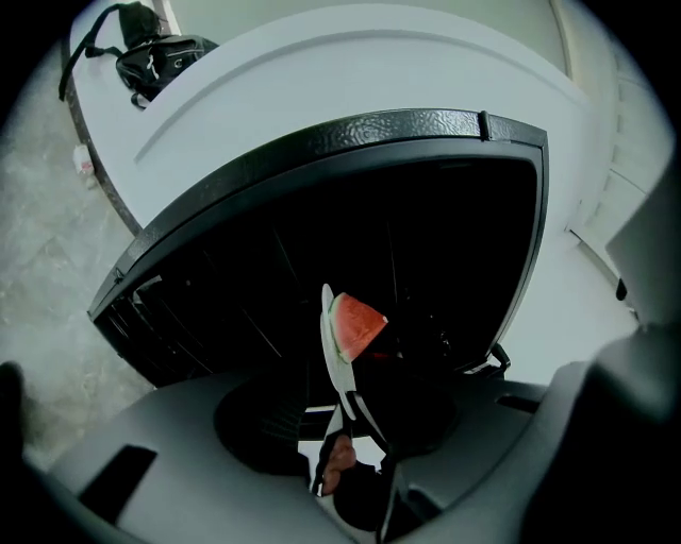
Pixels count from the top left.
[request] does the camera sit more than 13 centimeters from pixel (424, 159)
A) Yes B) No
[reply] B
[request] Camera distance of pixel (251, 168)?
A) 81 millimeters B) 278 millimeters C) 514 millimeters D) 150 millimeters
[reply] A
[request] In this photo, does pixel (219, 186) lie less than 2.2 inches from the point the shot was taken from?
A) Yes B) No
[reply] B
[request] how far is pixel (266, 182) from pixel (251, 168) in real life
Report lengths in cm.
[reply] 1.3 centimeters
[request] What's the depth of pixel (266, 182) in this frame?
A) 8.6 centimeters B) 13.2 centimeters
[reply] A
